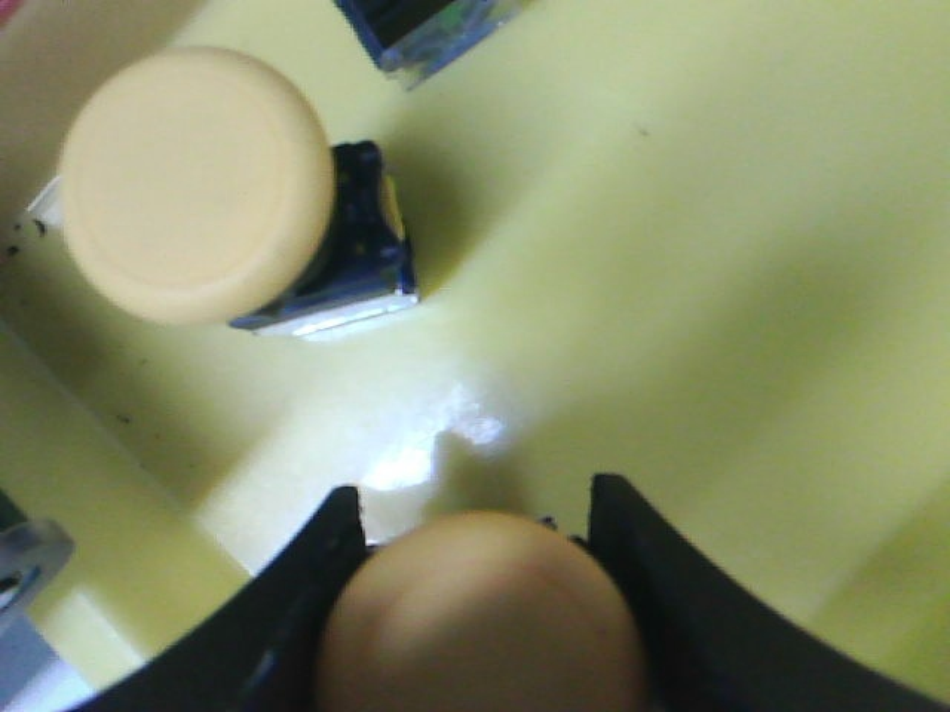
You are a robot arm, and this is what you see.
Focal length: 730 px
1. Find the distance between the yellow button at pixel (196, 169) and the camera.
[A] 2.2 inches [B] 7.0 inches [C] 4.0 inches
C
2. In the real world, how wide is the yellow button at pixel (196, 169)?
[A] 1.5 inches [B] 2.8 inches
A
